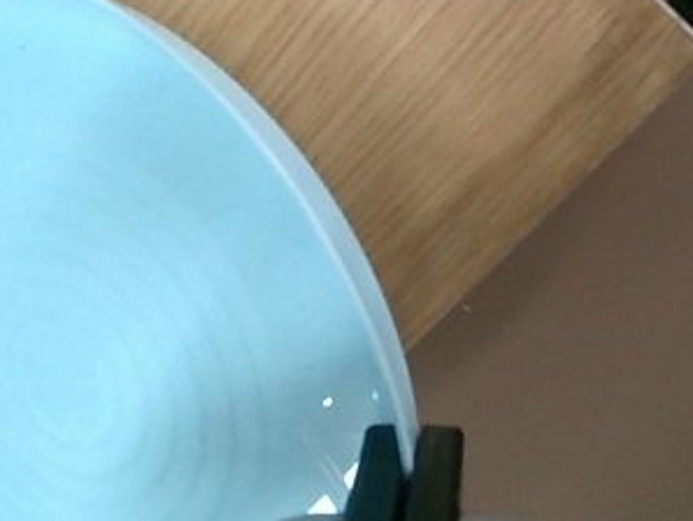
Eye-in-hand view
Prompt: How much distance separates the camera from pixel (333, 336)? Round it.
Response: 17 centimeters

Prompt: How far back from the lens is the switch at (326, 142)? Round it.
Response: Not visible

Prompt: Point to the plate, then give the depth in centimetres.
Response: (31, 315), 21 centimeters

